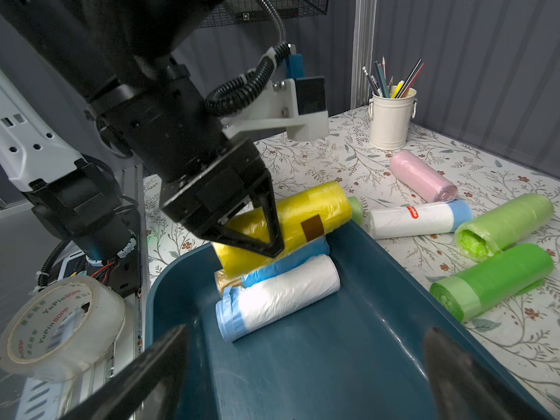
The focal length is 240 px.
If a plan requires the white roll at (249, 308) to be right of the gripper in the camera view, is that requirement met?

no

If the photo were rotated 90 degrees clockwise, which would be further right: the yellow roll at (314, 212) or the white roll at (249, 308)?

the yellow roll

